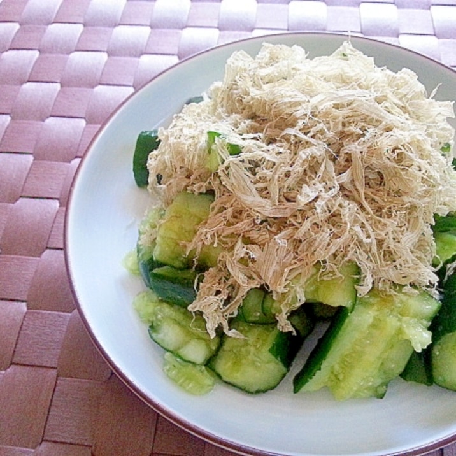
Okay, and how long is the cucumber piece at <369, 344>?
Around 5.2 centimeters.

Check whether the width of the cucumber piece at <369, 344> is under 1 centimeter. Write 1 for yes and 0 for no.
0

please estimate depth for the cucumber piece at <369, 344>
Around 25.8 centimeters.

